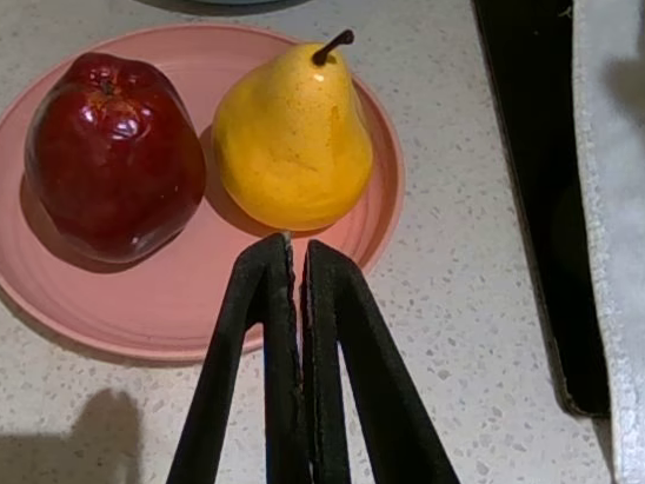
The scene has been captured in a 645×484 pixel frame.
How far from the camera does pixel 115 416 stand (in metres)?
0.30

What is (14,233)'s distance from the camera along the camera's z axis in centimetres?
32.8

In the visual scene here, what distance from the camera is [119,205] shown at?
0.29 meters

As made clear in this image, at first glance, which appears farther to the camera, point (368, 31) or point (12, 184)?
point (368, 31)

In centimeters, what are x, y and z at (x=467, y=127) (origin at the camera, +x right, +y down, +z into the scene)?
(7.1, -5.7, 40.9)

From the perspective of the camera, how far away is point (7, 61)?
0.41 meters

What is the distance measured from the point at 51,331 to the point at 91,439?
0.180 ft

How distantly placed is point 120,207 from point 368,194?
4.87 inches

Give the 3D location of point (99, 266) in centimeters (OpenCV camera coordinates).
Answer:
(-9.9, 1.1, 32.7)

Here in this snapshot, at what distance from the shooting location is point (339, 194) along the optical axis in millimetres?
323

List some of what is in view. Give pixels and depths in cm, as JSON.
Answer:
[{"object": "yellow pear", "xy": [293, 139], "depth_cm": 30.2}, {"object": "red apple", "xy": [111, 158], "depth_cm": 27.7}, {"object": "pink plate", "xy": [164, 302], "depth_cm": 32.1}]

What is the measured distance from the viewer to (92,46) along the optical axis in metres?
0.38

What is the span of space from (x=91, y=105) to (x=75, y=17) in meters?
0.19

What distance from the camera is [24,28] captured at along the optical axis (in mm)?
429

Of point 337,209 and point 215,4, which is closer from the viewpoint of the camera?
point 337,209

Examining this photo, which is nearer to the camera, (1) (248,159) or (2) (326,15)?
(1) (248,159)

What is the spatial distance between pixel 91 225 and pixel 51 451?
0.09 metres

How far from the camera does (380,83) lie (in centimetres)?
42.4
